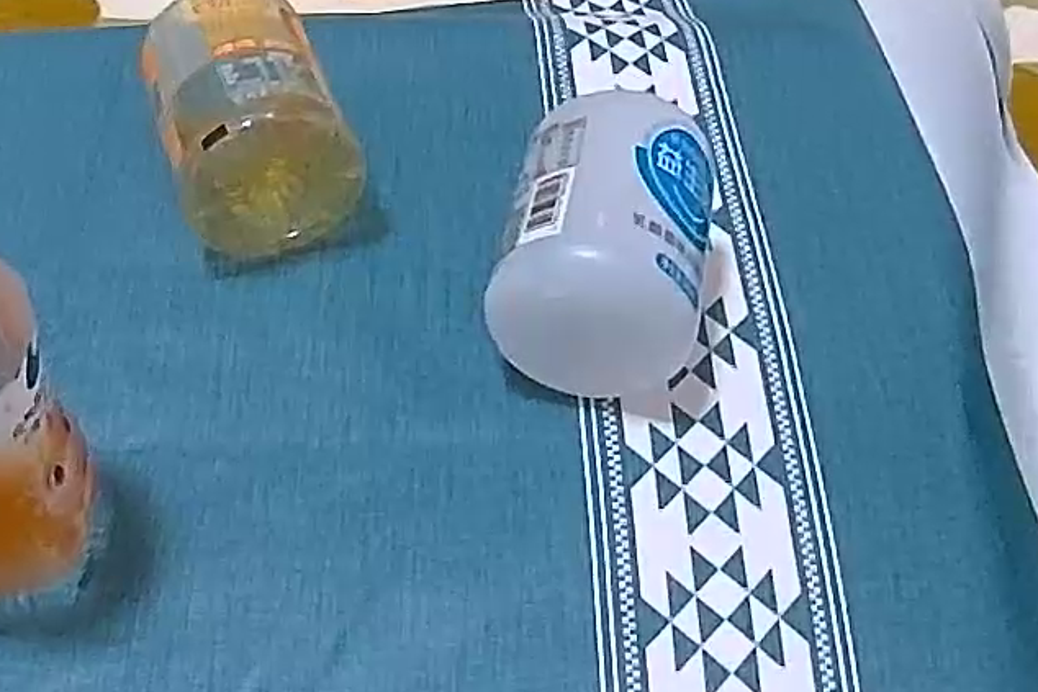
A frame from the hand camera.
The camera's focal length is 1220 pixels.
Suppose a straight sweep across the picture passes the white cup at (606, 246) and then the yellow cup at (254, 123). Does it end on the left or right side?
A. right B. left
B
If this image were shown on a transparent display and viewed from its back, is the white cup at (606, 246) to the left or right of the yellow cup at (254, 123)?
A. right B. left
B
